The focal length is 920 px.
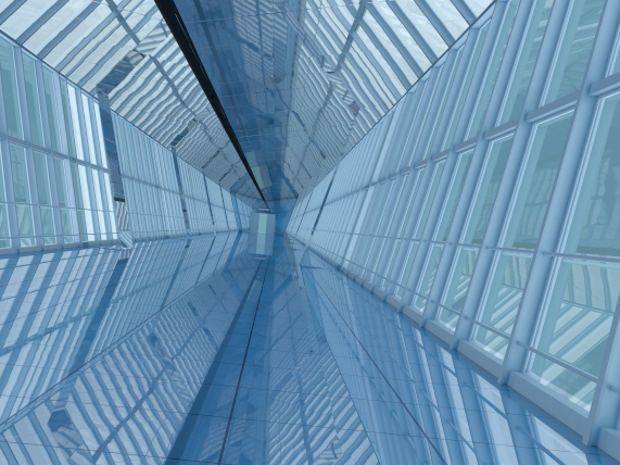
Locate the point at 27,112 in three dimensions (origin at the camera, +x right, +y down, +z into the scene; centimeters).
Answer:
(-650, -261, 2128)

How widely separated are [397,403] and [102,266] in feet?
39.1

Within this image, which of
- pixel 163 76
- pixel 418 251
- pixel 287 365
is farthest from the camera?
pixel 163 76

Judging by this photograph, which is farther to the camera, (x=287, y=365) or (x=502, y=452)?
(x=287, y=365)

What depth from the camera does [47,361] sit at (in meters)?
6.49

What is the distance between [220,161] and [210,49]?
33208 millimetres

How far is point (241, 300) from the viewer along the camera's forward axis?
12.9m

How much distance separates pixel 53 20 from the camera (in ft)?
51.3

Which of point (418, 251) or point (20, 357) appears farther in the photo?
point (418, 251)

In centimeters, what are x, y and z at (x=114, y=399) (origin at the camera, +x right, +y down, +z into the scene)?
(-106, 85, 547)

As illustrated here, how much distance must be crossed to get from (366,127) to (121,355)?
19594mm

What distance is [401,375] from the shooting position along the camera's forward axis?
750 centimetres

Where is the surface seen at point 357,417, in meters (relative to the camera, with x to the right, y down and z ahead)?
(0.25, 0.95, 5.68)

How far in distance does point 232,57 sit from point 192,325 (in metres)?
7.48

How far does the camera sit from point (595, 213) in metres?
25.0

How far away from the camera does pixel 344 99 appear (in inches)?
934

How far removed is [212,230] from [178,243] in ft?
90.1

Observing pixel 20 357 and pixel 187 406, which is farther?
pixel 20 357

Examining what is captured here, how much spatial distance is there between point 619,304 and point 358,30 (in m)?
9.92

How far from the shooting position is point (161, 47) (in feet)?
50.2

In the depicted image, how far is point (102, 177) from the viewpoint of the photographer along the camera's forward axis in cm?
2585

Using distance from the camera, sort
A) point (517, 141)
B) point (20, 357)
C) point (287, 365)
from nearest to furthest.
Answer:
point (20, 357) → point (287, 365) → point (517, 141)

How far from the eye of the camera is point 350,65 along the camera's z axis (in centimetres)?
1838
